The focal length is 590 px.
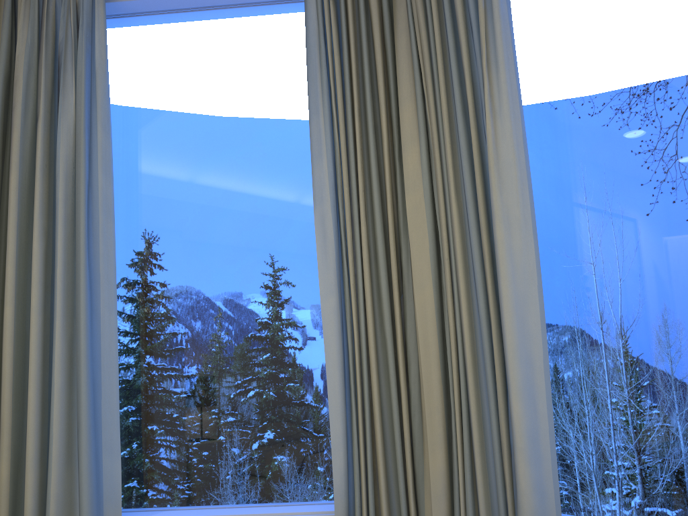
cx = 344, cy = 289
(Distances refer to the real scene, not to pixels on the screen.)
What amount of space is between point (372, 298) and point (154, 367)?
0.64m

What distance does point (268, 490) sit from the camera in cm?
159

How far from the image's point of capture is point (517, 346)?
1.26 m

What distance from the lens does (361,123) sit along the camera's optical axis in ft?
5.26

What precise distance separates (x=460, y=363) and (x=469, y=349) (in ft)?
0.13

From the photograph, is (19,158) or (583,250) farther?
(19,158)

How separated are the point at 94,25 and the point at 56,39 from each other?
0.37 ft

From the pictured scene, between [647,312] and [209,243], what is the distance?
1.12 metres

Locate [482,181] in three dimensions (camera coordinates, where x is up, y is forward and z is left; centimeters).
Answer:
(25, 137, -32)

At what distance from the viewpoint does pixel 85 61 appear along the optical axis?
162 cm

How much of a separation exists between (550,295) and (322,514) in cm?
79

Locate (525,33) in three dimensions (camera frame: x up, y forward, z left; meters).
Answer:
(0.62, 1.44, -0.44)

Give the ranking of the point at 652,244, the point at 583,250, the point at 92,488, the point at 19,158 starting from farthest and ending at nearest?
the point at 19,158 > the point at 92,488 > the point at 583,250 > the point at 652,244

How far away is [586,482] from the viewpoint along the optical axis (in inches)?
50.0

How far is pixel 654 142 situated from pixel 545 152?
0.24 metres

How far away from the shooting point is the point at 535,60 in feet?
4.64

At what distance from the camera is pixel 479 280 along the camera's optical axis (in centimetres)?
136

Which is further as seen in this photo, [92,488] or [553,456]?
[92,488]

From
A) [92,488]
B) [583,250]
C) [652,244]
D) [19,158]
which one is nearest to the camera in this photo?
[652,244]

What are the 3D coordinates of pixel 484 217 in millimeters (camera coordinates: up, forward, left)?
(166, 1361, -320)

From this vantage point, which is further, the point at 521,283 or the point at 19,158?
the point at 19,158

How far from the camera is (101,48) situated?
1.67m

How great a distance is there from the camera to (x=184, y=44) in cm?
178
